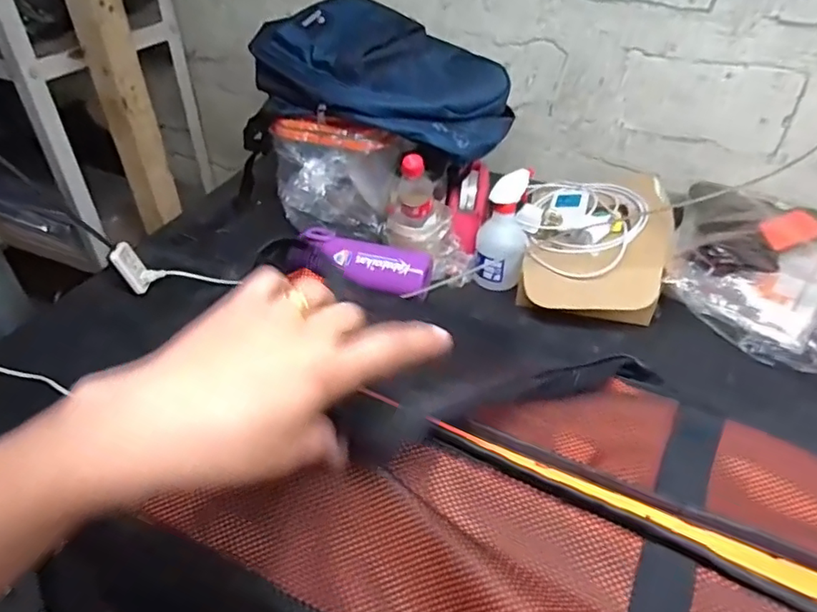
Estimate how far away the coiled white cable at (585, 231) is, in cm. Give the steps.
Endpoints: (517, 213), (651, 213)
Physical span: about 22.0 cm
Apparent span = 651 - 517 = 134 px
Focal length: about 560 px
Distance from the camera = focal length * physical span / apparent span = 560 * 22.0 / 134 = 91.9 cm
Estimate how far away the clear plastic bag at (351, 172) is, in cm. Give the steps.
Endpoints: (273, 146), (415, 146)
Physical span: about 24.1 cm
Apparent span = 415 - 273 = 142 px
Distance from the camera = focal length * physical span / apparent span = 560 * 24.1 / 142 = 95.0 cm
